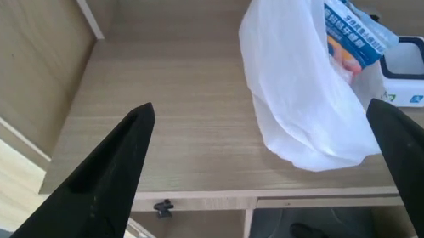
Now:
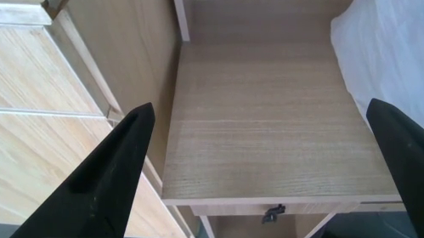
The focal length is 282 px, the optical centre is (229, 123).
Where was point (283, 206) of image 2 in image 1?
[169, 201]
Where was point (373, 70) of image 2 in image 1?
[259, 66]
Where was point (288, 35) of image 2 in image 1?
[204, 32]
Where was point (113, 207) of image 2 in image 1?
on the gripper
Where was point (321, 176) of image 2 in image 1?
[202, 171]
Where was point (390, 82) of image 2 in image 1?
[267, 78]
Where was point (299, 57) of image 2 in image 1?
[209, 54]
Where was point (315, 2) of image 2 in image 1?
[239, 0]
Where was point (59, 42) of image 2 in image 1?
out of view
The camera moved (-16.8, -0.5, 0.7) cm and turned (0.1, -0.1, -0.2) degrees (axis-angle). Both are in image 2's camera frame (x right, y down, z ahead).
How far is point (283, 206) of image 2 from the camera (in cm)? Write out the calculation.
Same point in image 1: (169, 201)
Lens distortion: small
Without the rotation = (169, 201) rotated by (-0.1, 0.1, 0.2) degrees = (169, 201)
Parallax in x = 169 - 283 = -114 px
Pixels from centre = 169 - 229 = -60 px
Depth = (focal length · move right - pixels from centre · move ahead) / parallax = (282 · (-16.8) - (-60) · 0.7) / (-114) = (-4737.6 - (-42)) / (-114) = -4695.6 / (-114) = 41.2 cm
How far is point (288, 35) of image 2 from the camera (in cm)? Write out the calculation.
Same point in image 1: (204, 32)
Lens distortion: small
Without the rotation = (204, 32) rotated by (-0.1, 0.1, 0.2) degrees = (205, 32)
Parallax in x = 205 - 288 = -83 px
Pixels from centre = 205 - 229 = -24 px
Depth = (focal length · move right - pixels from centre · move ahead) / parallax = (282 · (-16.8) - (-24) · 0.7) / (-83) = (-4737.6 - (-16.8)) / (-83) = -4720.8 / (-83) = 56.9 cm
